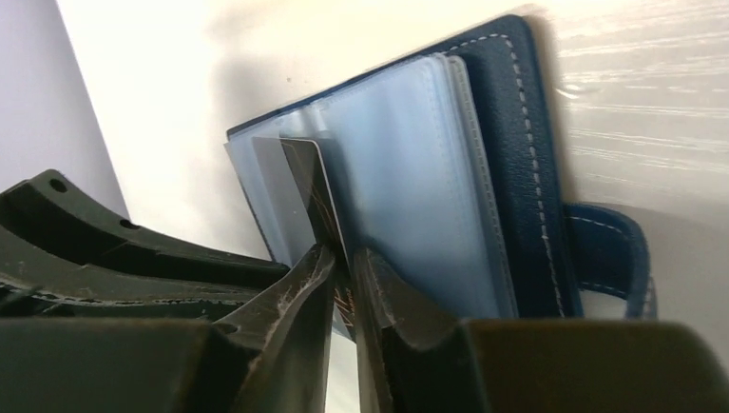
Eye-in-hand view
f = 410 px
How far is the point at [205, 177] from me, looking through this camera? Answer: 26.7 cm
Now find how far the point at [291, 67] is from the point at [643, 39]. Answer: 11.5 cm
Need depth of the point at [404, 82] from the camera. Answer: 11.0 cm
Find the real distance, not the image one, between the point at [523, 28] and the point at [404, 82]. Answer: 3.3 cm
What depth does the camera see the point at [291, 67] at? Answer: 15.5 cm
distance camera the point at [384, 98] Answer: 11.7 cm
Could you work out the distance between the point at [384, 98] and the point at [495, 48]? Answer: 3.6 cm
